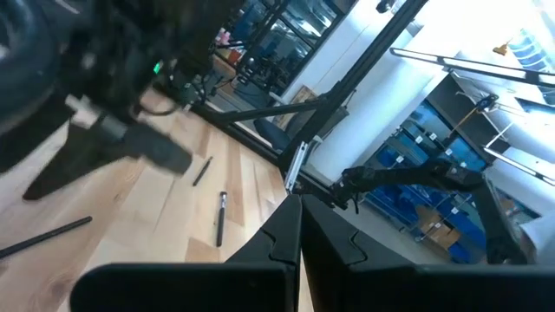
> How far is the point at [207, 255] from me, looking through this camera, in centimetres?
The depth is 35 cm.
> From the camera's point of view, which is nearer: the point at [284, 80] or the point at [362, 154]?
That would be the point at [284, 80].
> Which is at less depth: the point at [395, 63] or the point at [327, 187]?
The point at [327, 187] is nearer.
> Of the point at [323, 198] and the point at [36, 224], which has the smaller depth?
That would be the point at [36, 224].
> How far are the point at [36, 224] and the point at [327, 187] from each other, in centimetres?
About 79 cm.
